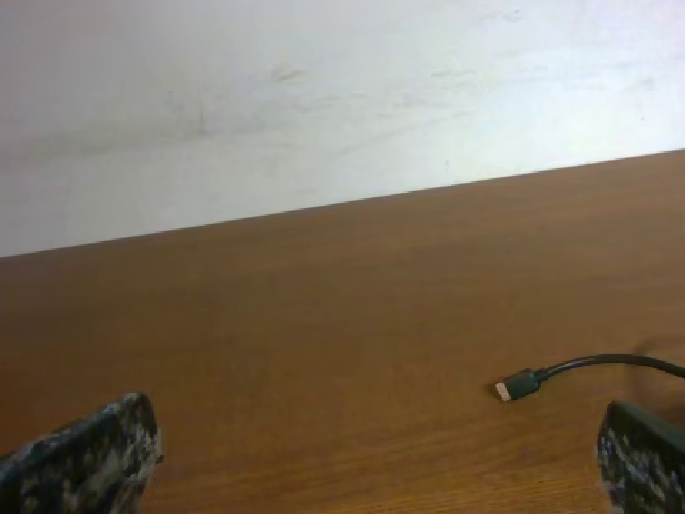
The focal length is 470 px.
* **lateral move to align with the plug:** 9.0 cm to the right
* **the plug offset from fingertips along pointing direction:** 17.3 cm
